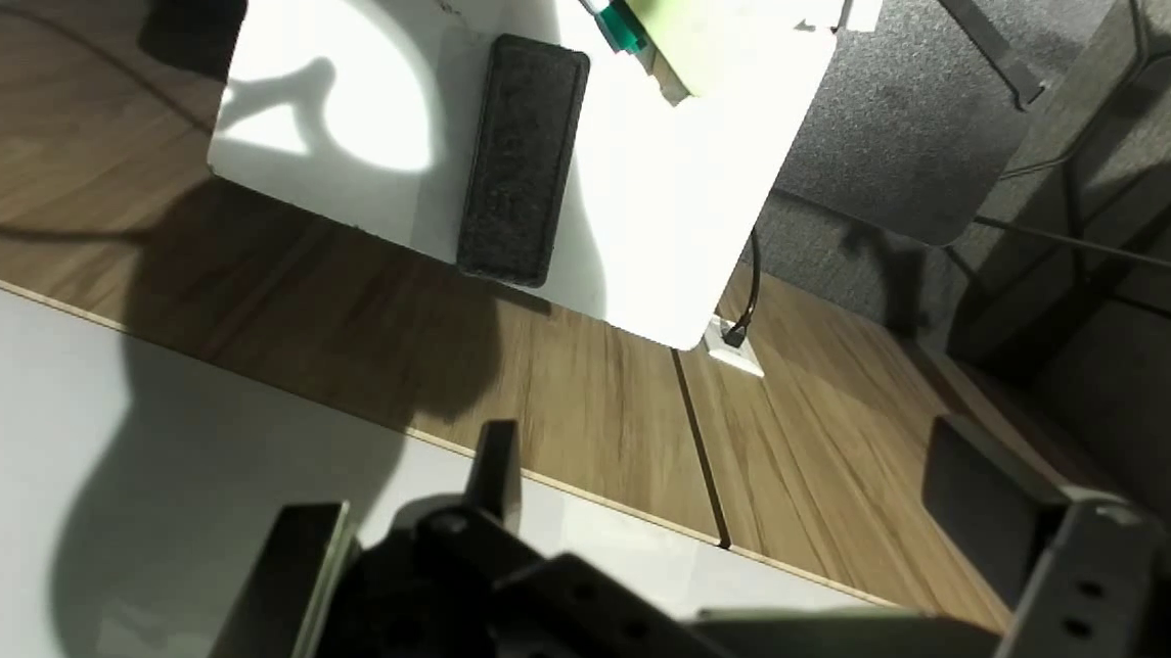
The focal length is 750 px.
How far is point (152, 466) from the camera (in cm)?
45.4
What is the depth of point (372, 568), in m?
0.111
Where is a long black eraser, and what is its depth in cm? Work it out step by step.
Location: (536, 80)
Endpoints: (496, 278), (543, 43)
Apparent size = √((543 − 496)² + (278 − 43)²) = 240 px
Actual size ≈ 12.6 cm
Depth = focal length × actual size ÷ apparent size = 750 × 12.6 ÷ 240 = 39.4 cm
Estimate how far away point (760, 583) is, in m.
0.590
